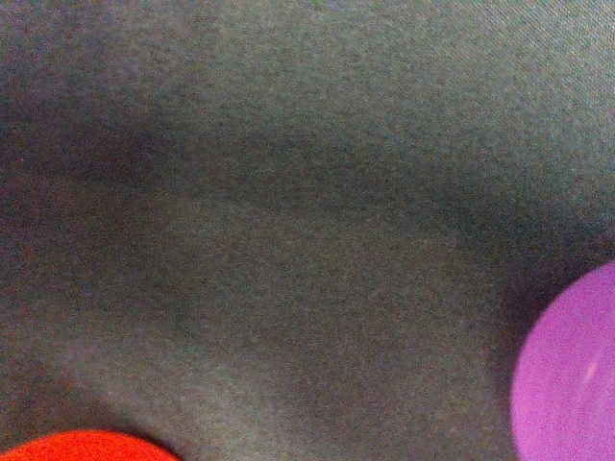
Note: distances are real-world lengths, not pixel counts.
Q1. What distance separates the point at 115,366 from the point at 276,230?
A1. 1.7 in

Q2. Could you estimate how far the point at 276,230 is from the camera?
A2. 4.7 in

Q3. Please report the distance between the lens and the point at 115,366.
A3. 4.7 in

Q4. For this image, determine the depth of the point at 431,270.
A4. 4.6 in

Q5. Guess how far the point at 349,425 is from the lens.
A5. 4.7 in

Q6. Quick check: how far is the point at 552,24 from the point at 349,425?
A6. 3.5 in

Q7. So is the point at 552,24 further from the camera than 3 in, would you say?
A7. Yes

